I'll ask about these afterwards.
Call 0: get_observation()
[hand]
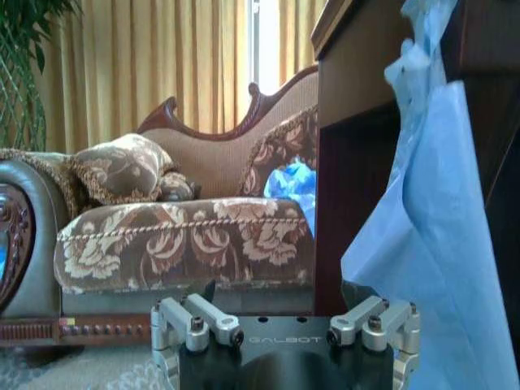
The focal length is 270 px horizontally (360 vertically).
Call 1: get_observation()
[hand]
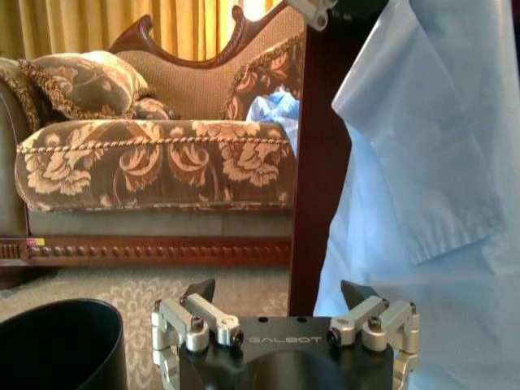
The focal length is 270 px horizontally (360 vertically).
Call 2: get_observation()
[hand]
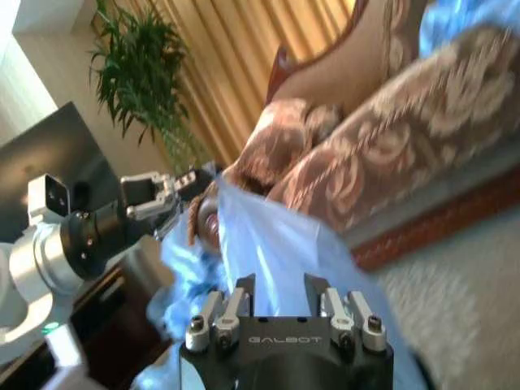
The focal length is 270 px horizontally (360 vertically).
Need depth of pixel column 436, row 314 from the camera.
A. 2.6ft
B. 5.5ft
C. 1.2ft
A.
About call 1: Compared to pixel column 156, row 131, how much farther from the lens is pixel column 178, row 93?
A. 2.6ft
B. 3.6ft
A.
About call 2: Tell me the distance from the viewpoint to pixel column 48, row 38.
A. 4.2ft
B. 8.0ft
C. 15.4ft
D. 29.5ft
B.
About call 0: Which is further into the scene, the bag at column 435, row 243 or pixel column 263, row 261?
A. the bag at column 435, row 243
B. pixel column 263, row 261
B.
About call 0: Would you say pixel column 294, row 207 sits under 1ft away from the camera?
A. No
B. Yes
A.
